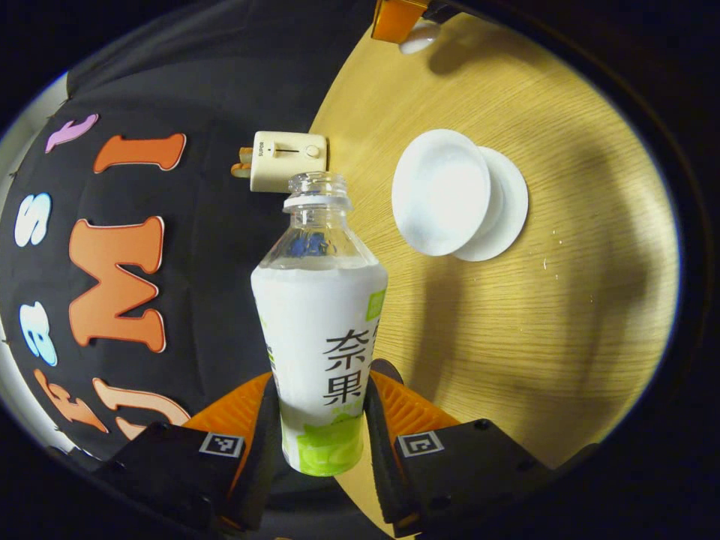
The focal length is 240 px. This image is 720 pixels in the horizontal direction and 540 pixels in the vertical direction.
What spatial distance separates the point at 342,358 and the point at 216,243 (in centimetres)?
56.7

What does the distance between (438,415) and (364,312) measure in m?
0.07

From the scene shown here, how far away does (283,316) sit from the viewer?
0.265ft

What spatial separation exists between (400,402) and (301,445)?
0.211 feet

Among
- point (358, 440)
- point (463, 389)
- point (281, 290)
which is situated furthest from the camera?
point (463, 389)

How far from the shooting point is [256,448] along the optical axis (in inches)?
2.17

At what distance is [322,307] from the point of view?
7.9 cm

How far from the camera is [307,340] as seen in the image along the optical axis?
0.08 metres

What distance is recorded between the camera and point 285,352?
0.09 metres

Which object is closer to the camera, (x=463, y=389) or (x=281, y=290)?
(x=281, y=290)

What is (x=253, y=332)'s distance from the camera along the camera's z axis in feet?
1.78

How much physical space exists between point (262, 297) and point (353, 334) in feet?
0.12

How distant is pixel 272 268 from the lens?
81mm

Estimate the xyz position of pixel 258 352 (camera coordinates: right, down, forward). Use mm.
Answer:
(-253, 241, 541)

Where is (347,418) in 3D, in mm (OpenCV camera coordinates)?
(-3, 83, 98)

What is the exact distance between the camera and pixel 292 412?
95 mm

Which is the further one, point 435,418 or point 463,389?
point 463,389

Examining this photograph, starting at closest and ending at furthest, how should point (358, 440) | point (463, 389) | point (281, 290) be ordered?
point (281, 290)
point (358, 440)
point (463, 389)

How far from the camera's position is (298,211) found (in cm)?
9.5

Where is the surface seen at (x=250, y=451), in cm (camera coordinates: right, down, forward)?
(-3.5, 7.5, 5.5)

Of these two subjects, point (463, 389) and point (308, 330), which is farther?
point (463, 389)

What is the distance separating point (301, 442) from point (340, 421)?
3.1 cm

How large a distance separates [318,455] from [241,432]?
6.5 centimetres
